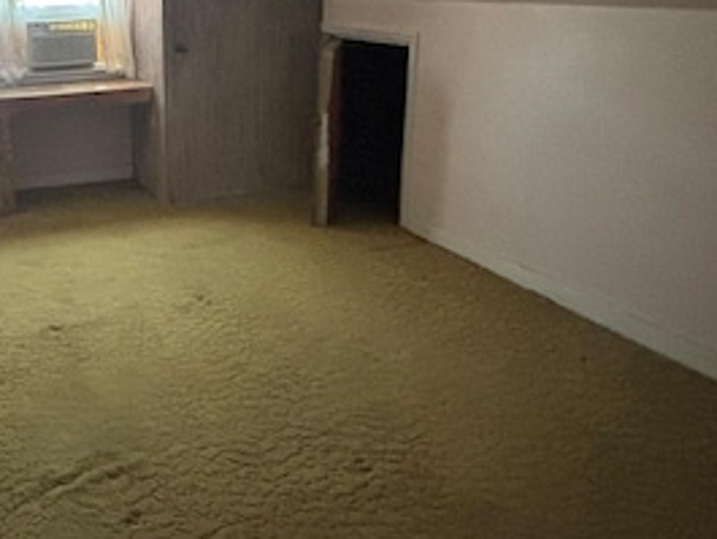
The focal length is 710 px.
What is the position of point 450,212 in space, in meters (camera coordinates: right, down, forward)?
(0.43, -0.33, 4.05)

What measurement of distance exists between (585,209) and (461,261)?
769 millimetres

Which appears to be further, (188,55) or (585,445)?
(188,55)

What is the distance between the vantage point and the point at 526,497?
2.26 m

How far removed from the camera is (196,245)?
3.84 m

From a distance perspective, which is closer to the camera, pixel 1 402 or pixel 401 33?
pixel 1 402

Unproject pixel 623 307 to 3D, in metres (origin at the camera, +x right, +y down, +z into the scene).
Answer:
(0.97, 0.10, 3.30)

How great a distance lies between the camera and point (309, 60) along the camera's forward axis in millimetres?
4571

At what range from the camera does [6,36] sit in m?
3.98

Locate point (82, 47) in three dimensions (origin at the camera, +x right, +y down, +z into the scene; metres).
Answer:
(-1.77, -1.43, 4.20)

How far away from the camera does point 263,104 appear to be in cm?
452

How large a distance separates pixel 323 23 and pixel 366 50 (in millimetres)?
440

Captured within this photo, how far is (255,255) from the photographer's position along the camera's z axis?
12.4 feet

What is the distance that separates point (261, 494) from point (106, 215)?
2.59 m

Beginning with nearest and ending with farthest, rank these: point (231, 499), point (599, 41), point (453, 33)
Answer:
point (231, 499) → point (599, 41) → point (453, 33)

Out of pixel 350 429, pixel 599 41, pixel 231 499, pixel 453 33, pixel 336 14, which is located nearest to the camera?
pixel 231 499

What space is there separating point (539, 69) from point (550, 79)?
0.07m

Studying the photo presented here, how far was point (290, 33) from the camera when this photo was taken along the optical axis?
4.42 meters

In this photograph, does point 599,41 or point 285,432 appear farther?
point 599,41

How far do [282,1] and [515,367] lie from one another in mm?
2615

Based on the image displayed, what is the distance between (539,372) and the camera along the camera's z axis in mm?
2933

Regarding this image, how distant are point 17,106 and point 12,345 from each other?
71.1 inches

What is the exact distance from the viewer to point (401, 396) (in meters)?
2.66
